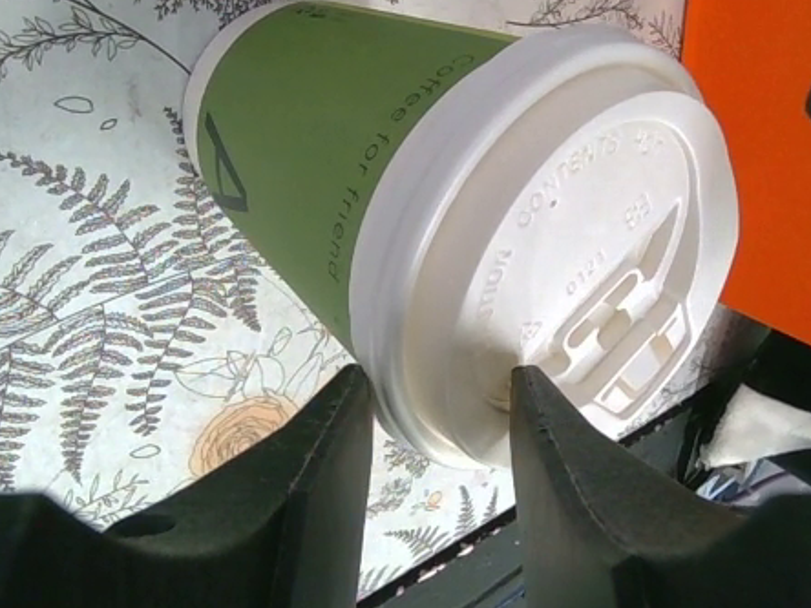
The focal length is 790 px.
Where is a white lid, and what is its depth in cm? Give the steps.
Position in the image: (545, 247)
Opposite edges: (430, 453), (656, 52)
Apparent span = sqrt((656 - 430)^2 + (453 - 52)^2) = 460 px
True span ≈ 8.0 cm
Depth = focal length * true span / apparent span = 790 * 8.0 / 460 = 13.7 cm
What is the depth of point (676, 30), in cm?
33.4
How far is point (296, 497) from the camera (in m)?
0.08
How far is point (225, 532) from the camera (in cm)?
6.9
